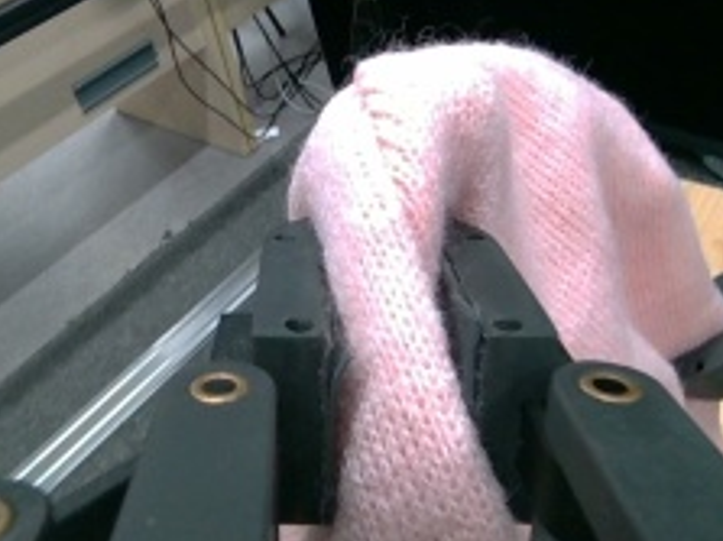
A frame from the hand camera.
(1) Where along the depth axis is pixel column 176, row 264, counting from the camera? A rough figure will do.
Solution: 1.5m
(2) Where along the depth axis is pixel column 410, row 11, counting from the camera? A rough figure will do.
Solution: 1.5m
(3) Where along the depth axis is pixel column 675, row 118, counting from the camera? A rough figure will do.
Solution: 1.5m
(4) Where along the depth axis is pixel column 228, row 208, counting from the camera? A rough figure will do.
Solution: 1.6m
